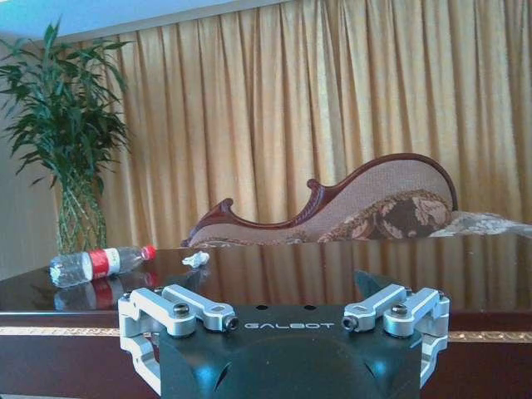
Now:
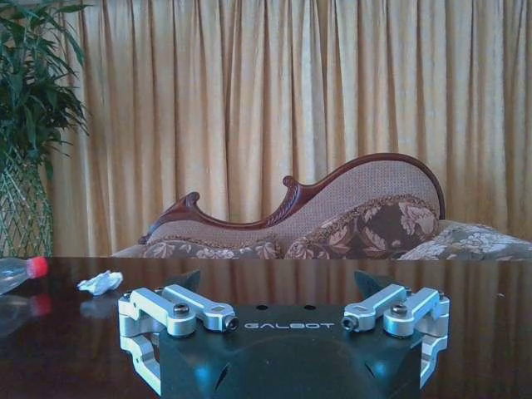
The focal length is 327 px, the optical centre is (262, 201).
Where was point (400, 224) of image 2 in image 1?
[414, 216]
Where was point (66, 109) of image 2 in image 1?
[113, 132]
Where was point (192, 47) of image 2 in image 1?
[217, 68]
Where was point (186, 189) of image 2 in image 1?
[218, 196]
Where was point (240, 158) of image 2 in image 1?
[266, 165]
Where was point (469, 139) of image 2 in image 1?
[479, 134]
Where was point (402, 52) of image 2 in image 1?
[410, 59]
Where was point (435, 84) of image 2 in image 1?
[443, 86]
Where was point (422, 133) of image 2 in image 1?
[434, 132]
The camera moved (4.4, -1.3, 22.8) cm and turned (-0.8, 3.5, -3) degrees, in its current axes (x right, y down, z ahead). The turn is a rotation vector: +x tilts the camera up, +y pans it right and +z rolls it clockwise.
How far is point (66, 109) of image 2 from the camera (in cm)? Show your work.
Match in image 1: (113, 132)
Lens distortion: small
Corrected for the turn = (113, 132) rotated by (0.8, -3.5, 3) degrees = (92, 117)
Shift in x = 92 - 66 = 26 px
Pixels from centre = 92 - 262 = -170 px
Depth = (focal length * move right - pixels from centre * move ahead) / shift = (327 * 4.4 - (-170) * 22.8) / 26 = (1438.8 - (-3876)) / 26 = 5314.8 / 26 = 204.4 cm
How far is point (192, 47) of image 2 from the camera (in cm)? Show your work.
Match in image 1: (217, 68)
Lens distortion: small
Corrected for the turn = (217, 68) rotated by (0.8, -3.5, 3) degrees = (203, 59)
Shift in y = 59 - 47 = 12 px
Pixels from centre = 59 - 201 = -142 px
Depth = (focal length * move down - pixels from centre * move ahead) / shift = (327 * (-1.3) - (-142) * 22.8) / 12 = (-425.1 - (-3237.6)) / 12 = 2812.5 / 12 = 234.4 cm
